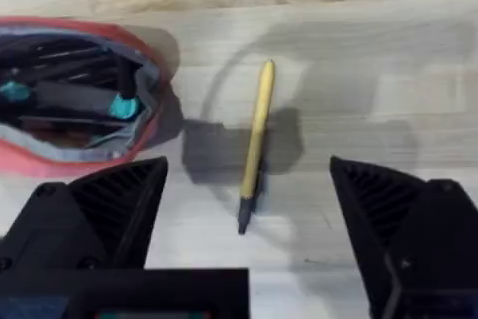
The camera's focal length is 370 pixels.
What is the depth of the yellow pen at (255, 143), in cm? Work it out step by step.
Actual size ≈ 14.9 cm
Endpoints: (241, 233), (269, 60)
Apparent size = √((269 - 241)² + (233 - 60)²) = 175 px
Depth = focal length · actual size / apparent size = 370 · 14.9 / 175 = 31.5 cm
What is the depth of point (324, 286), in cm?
32.1
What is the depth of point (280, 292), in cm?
32.5
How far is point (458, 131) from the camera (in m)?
0.295
